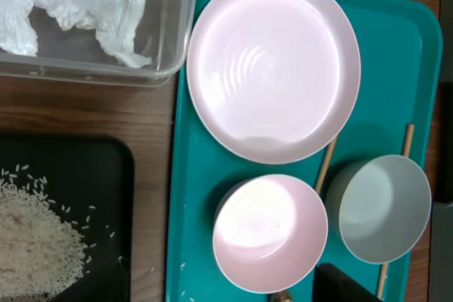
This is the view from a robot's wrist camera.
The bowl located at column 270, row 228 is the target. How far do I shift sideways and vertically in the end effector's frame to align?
0.055m to the right, 0.156m down
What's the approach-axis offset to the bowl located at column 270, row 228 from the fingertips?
0.222m
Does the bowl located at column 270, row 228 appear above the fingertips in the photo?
yes
